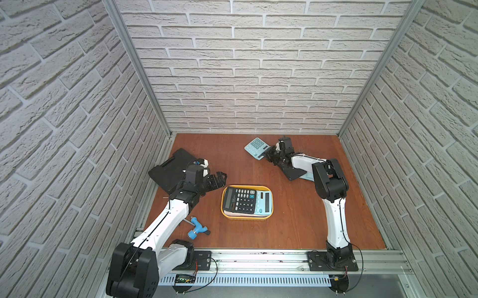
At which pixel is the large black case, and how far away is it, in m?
(167, 174), 0.965 m
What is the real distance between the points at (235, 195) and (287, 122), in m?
0.627
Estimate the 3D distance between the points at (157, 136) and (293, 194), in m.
0.885
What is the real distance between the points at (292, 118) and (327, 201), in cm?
68.0
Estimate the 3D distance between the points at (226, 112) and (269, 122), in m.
0.291
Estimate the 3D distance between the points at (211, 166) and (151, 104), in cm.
50.1
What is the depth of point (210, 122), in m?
1.207
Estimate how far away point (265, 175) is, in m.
1.021
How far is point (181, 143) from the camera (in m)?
1.186
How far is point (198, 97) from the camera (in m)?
1.058
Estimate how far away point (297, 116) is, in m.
1.170
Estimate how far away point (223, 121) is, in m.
1.200
